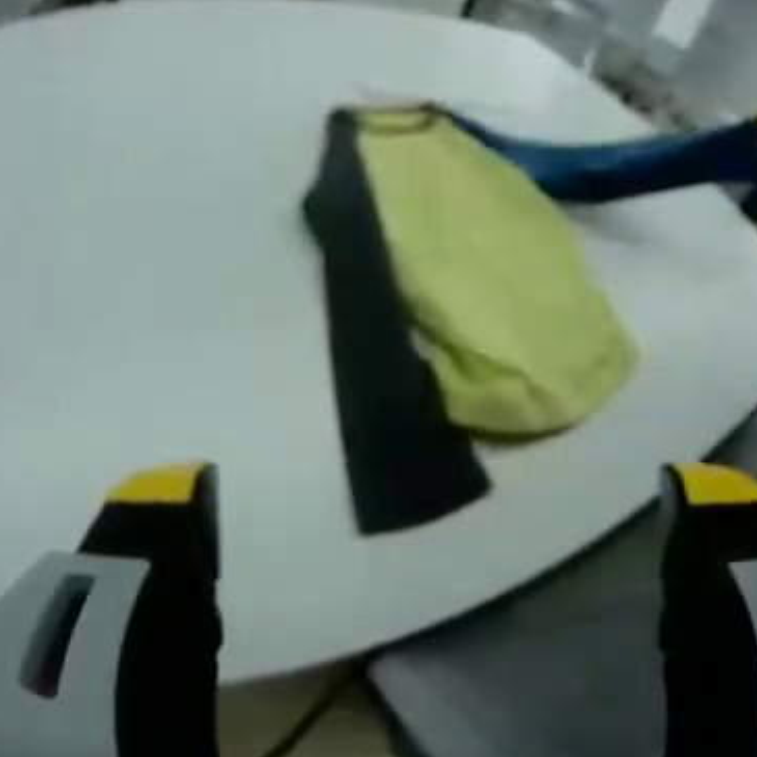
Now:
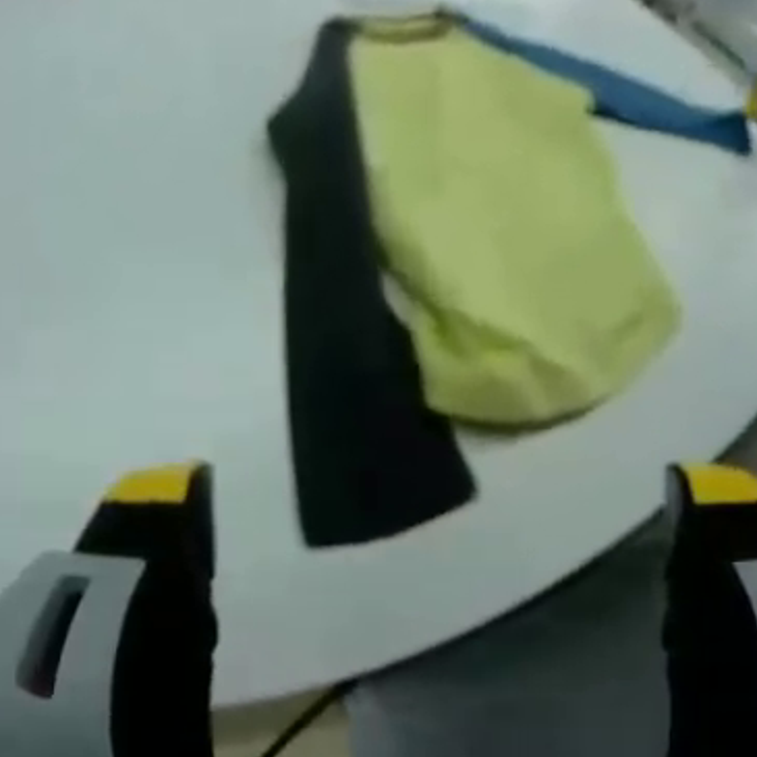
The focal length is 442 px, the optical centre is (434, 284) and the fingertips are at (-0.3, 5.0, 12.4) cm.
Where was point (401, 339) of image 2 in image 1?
[425, 371]
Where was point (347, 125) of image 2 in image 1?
[366, 203]
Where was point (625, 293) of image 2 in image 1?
[594, 339]
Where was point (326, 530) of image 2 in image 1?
[375, 520]
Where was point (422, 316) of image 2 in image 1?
[441, 355]
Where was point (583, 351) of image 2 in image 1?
[565, 381]
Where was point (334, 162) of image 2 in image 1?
[361, 236]
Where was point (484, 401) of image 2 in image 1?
[493, 416]
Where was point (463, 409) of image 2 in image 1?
[477, 422]
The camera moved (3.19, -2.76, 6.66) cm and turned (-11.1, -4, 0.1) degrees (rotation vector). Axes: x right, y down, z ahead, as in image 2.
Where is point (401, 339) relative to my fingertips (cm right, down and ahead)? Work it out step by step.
In image 1: (425, 371)
Lens distortion: small
Without the rotation = (425, 371) rotated by (11.1, 4, -0.1) degrees = (456, 284)
Parallax in x = 456 - 401 = 55 px
Pixels from centre = 456 - 434 = 22 px
Depth = (focal length * move right - pixels from centre * move ahead) / parallax = (442 * 3.19 - 22 * 6.66) / 55 = (1409.98 - 146.52) / 55 = 1263.46 / 55 = 23.0 cm
Right of the camera = (x - centre x) * depth / focal length = (401 - 434) * 23.0 / 442 = -1.7 cm
Down from the camera = (y - centre y) * depth / focal length = (339 - 284) * 23.0 / 442 = 2.9 cm
Offset = (right, down, depth) - fingertips = (-1.7, 2.9, 23.0) - (-0.3, 5.0, 12.4) = (-1.4, -2.1, 10.6) cm
Between the fingers? no
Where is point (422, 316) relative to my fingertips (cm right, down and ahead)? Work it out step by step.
In image 1: (441, 355)
Lens distortion: small
Without the rotation = (441, 355) rotated by (11.1, 4, -0.1) degrees = (472, 269)
Parallax in x = 472 - 422 = 50 px
Pixels from centre = 472 - 434 = 38 px
Depth = (focal length * move right - pixels from centre * move ahead) / parallax = (442 * 3.19 - 38 * 6.66) / 50 = (1409.98 - 253.08) / 50 = 1156.9 / 50 = 23.1 cm
Right of the camera = (x - centre x) * depth / focal length = (422 - 434) * 23.1 / 442 = -0.6 cm
Down from the camera = (y - centre y) * depth / focal length = (316 - 284) * 23.1 / 442 = 1.7 cm
Offset = (right, down, depth) - fingertips = (-0.6, 1.7, 23.1) - (-0.3, 5.0, 12.4) = (-0.3, -3.3, 10.7) cm
Between the fingers? no
